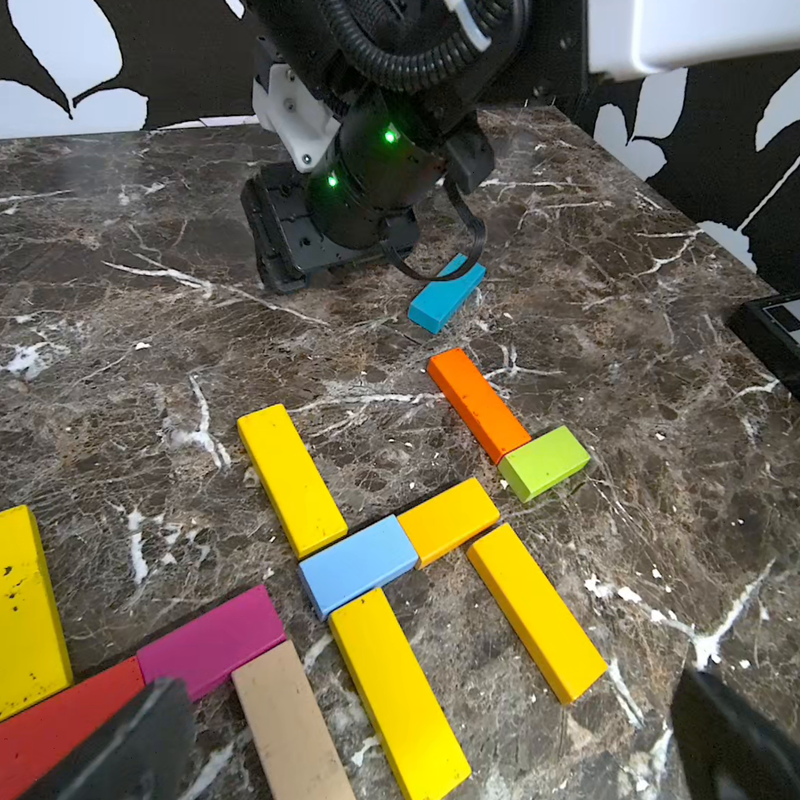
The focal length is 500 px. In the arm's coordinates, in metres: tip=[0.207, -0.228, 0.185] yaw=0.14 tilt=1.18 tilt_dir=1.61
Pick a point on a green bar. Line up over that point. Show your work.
Green bar: pixel (543, 463)
Where the gripper would land: (339, 785)
Gap right in the picture ≈ 0.119 m
Gap up in the picture ≈ 0.171 m
Picture right, in the arm's axes = (cos(yaw), sin(yaw)) = (cos(0.14), sin(0.14)) = (0.990, 0.140)
Picture up, in the arm's axes = (-sin(yaw), cos(yaw)) = (-0.140, 0.990)
Move = gap right * picture right + gap up * picture up = 0.119 * (0.990, 0.140) + 0.171 * (-0.140, 0.990) = (0.094, 0.186) m
New position = tip + move = (0.207, -0.228) + (0.094, 0.186) = (0.301, -0.042) m
Distance to move = sqrt(0.094^2 + 0.186^2) = 0.208 m
Lined up before moving (within 0.02 m)? 0.208 >= 0.02, so no
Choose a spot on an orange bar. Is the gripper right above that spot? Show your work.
Orange bar: pixel (476, 405)
Where the gripper would land: (339, 785)
Gap right in the picture ≈ 0.074 m
Gap up in the picture ≈ 0.211 m
Picture right, in the arm's axes = (cos(yaw), sin(yaw)) = (cos(0.14), sin(0.14)) = (0.990, 0.140)
Picture up, in the arm's axes = (-sin(yaw), cos(yaw)) = (-0.140, 0.990)
Move = gap right * picture right + gap up * picture up = 0.074 * (0.990, 0.140) + 0.211 * (-0.140, 0.990) = (0.044, 0.219) m
New position = tip + move = (0.207, -0.228) + (0.044, 0.219) = (0.251, -0.009) m
Distance to move = sqrt(0.044^2 + 0.219^2) = 0.223 m
Lined up (within 0.02 m)? 0.223 >= 0.02, so no
